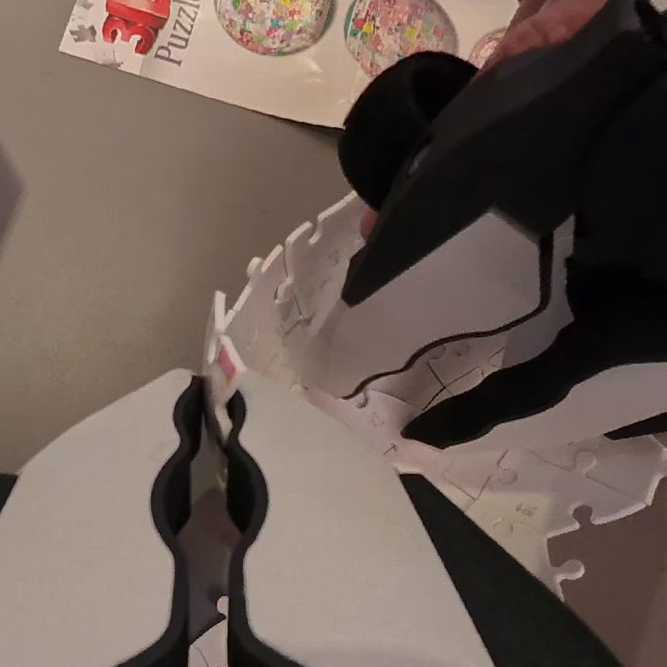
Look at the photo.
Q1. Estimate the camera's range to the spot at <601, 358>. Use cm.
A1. Approximately 15.1 cm.

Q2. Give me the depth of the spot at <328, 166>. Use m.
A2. Approximately 0.244 m.

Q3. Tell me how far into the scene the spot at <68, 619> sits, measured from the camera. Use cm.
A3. Approximately 6.4 cm.

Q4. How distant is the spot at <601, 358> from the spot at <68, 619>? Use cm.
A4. Approximately 12.5 cm.

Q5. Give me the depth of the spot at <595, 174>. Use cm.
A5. Approximately 10.9 cm.

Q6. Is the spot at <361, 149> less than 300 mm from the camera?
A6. Yep.

